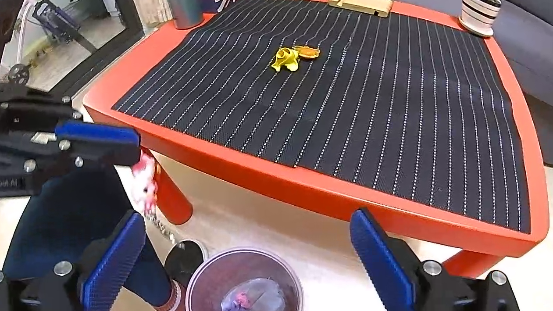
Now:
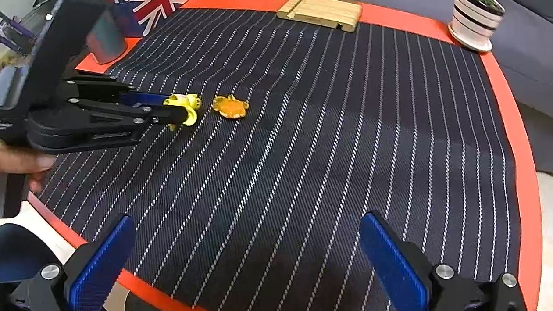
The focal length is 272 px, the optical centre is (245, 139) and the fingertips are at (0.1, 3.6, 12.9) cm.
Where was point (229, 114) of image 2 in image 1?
[306, 55]
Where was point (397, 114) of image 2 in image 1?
[422, 67]
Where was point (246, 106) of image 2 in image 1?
[318, 51]
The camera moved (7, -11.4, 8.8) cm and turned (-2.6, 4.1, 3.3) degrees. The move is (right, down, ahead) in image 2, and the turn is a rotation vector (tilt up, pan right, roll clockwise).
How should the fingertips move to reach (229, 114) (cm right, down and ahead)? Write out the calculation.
Match in image 1: (306, 55)
Lens distortion: too large to triangulate
Depth by eye ≈ 27.7 cm
Right of the camera = (x − centre x) × depth ÷ focal length = (229 − 245) × 27.7 ÷ 272 = -1.6 cm
Down from the camera = (y − centre y) × depth ÷ focal length = (114 − 139) × 27.7 ÷ 272 = -2.5 cm
From the fingertips = (right, down, depth) − fingertips = (-1.6, -2.5, 27.7) − (0.1, 3.6, 12.9) = (-1.7, -6.1, 14.8) cm
Between the fingers? no
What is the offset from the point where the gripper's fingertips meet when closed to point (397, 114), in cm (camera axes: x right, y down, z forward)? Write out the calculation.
Match in image 1: (422, 67)
Lens distortion: too large to triangulate
Depth by eye ≈ 25.7 cm
Right of the camera ≈ 16.3 cm
Down from the camera ≈ -2.7 cm
From the fingertips = (right, down, depth) − fingertips = (16.3, -2.7, 25.7) − (0.1, 3.6, 12.9) = (16.2, -6.3, 12.8) cm
Between the fingers? no
